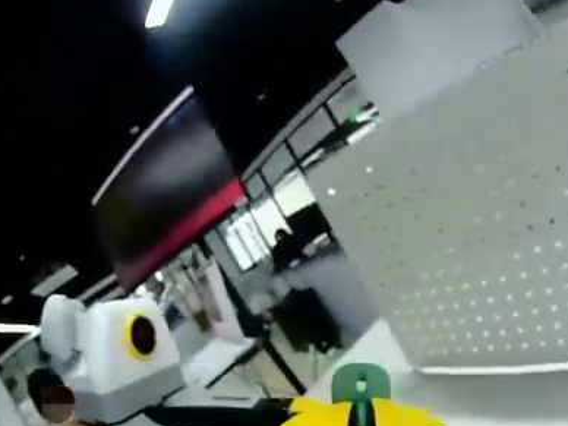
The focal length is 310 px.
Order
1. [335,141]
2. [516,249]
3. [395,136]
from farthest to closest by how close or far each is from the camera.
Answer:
[335,141]
[395,136]
[516,249]

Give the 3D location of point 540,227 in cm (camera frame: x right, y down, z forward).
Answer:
(24.8, 0.6, 22.8)

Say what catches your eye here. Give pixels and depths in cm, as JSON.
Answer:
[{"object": "hook assembly", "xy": [359, 384], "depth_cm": 11.0}]

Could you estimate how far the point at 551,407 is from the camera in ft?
0.645

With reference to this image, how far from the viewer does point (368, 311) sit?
8.102 feet

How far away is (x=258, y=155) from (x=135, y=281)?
4578 millimetres

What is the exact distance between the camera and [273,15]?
2.296m

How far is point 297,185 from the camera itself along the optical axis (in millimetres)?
4989

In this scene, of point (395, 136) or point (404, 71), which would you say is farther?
point (404, 71)

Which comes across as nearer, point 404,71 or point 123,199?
point 123,199

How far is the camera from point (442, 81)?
7.576 feet

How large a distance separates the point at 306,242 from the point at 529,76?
2925mm

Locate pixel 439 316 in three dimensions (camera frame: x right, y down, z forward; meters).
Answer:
(0.209, 0.141, 0.366)

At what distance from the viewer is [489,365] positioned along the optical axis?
1.056 feet

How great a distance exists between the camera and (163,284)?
15.679ft

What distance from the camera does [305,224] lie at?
10.273 ft

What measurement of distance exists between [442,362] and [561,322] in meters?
0.209

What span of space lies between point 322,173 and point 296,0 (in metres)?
2.472
